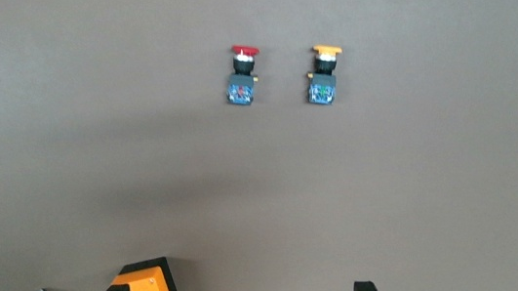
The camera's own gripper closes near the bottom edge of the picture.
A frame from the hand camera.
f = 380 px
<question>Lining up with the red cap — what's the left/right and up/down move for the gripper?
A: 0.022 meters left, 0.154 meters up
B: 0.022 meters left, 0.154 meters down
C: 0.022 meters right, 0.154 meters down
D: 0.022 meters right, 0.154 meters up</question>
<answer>A</answer>
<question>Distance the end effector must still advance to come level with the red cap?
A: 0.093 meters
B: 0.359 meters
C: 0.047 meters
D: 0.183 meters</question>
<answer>B</answer>
